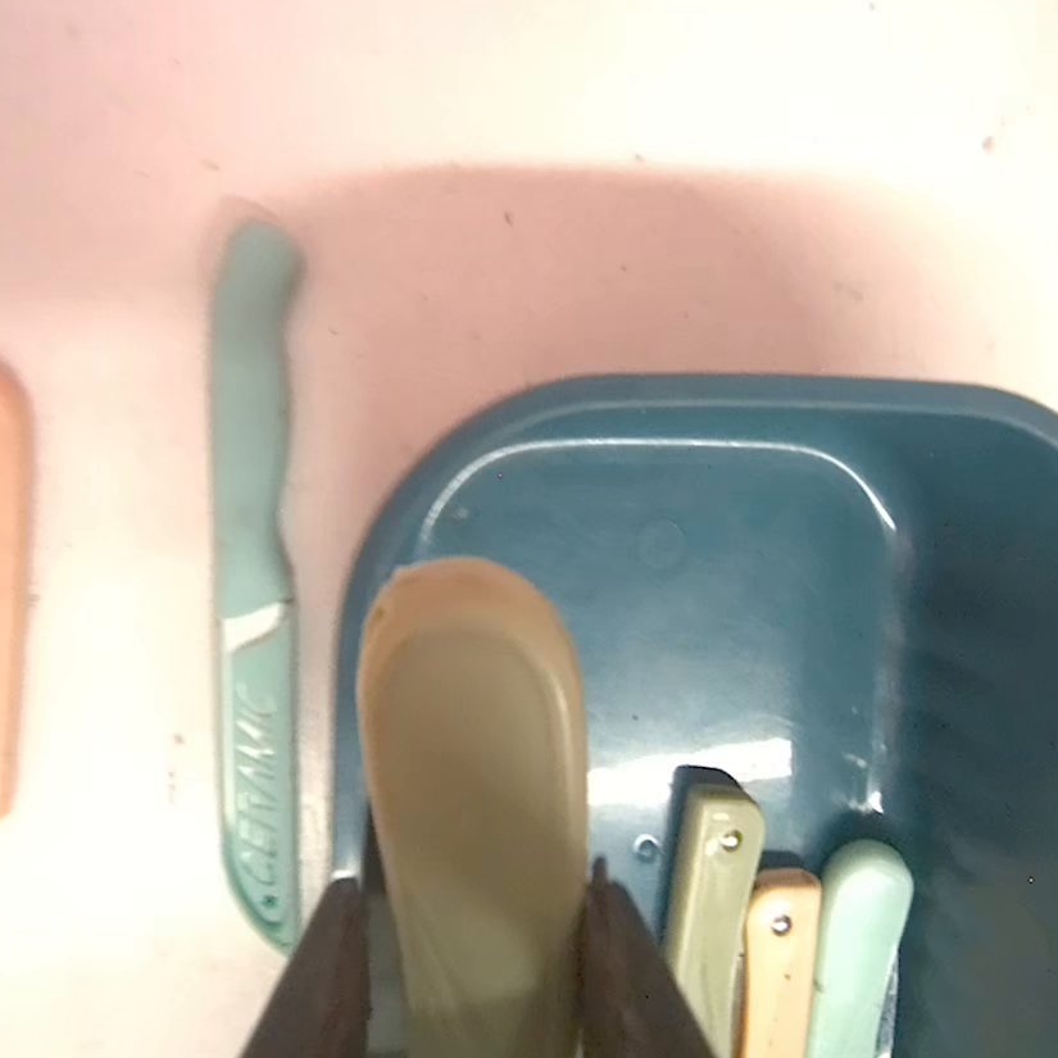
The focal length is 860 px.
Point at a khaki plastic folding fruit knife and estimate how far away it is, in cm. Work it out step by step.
Position in the image: (470, 752)
Edges: (386, 898), (588, 885)
Apparent size = √((588 − 386)² + (898 − 885)²) = 202 px
Physical size ≈ 2.1 cm
Distance = focal length × physical size ÷ apparent size = 860 × 2.1 ÷ 202 = 8.9 cm
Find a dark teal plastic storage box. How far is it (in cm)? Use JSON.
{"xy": [764, 589], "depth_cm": 22.3}
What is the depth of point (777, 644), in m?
0.225
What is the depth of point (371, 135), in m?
0.203
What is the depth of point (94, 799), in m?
0.211
